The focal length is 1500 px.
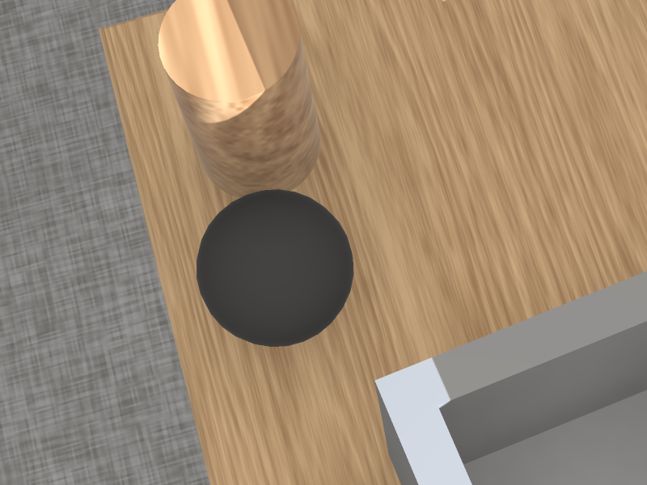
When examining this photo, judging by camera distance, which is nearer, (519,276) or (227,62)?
(227,62)

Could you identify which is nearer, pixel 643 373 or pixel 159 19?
pixel 643 373

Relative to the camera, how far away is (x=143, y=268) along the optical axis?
4.258 ft

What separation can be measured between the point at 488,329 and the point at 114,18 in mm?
1027

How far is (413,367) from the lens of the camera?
0.339 meters

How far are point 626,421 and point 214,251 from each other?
120 mm

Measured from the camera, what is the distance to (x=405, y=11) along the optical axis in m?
0.457

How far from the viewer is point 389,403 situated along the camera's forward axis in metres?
0.336

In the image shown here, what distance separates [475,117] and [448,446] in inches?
5.46

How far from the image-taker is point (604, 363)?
14.15 inches

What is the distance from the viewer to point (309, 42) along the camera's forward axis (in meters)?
0.456

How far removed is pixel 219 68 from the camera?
38.1 cm

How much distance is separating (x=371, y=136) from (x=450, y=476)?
0.464 feet

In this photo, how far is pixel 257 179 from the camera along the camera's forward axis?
425 mm

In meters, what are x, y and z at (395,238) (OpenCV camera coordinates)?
(0.021, -0.001, 0.431)

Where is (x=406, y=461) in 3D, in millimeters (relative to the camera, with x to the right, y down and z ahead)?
(19, 50, 340)

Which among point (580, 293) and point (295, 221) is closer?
point (295, 221)

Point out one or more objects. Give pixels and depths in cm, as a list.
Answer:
- cylinder [243,91]: 37.8 cm
